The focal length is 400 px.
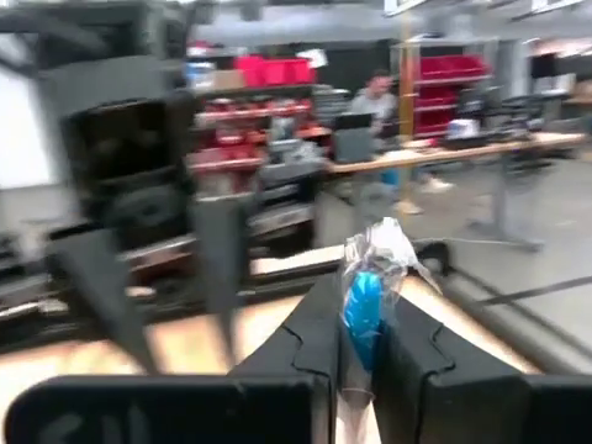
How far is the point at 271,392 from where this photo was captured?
34 mm

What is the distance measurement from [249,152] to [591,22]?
17.145 feet

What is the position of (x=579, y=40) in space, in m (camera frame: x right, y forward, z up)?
(3.622, 4.966, 2.328)

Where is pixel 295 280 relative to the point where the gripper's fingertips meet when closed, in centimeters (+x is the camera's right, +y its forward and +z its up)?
(-1.4, 56.2, -7.9)

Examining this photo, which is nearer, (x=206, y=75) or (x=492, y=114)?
(x=206, y=75)

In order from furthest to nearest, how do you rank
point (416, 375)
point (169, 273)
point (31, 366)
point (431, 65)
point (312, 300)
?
point (431, 65), point (31, 366), point (169, 273), point (312, 300), point (416, 375)

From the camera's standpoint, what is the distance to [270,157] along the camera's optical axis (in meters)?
2.194

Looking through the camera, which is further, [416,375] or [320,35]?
[320,35]

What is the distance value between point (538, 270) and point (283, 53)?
12.254 feet

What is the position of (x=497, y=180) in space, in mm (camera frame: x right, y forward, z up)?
(1455, 2827, 298)

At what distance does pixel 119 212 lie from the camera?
7.68 inches

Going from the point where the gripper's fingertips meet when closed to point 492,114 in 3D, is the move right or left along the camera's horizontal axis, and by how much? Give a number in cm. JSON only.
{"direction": "right", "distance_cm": 151.5}

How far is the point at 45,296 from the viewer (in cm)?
18.3

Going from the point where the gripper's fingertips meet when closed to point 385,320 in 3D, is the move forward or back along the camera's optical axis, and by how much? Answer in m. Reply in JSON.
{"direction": "back", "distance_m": 0.031}

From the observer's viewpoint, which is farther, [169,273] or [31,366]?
[31,366]

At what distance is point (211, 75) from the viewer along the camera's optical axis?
2.051m

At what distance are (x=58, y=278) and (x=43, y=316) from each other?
35 mm

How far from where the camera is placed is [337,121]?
2.163 m

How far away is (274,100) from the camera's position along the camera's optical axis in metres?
2.138

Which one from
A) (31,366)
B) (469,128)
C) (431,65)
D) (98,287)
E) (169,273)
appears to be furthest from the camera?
(431,65)

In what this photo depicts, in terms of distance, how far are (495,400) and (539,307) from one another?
2.387 metres

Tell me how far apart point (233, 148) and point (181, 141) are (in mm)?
2033

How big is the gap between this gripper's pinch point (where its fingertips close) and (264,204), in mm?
115

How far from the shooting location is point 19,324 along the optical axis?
0.187 meters

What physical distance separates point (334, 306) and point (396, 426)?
0.98 inches

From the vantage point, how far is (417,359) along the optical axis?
61 millimetres

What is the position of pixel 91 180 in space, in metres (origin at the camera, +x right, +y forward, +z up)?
(-0.096, 0.190, 0.019)
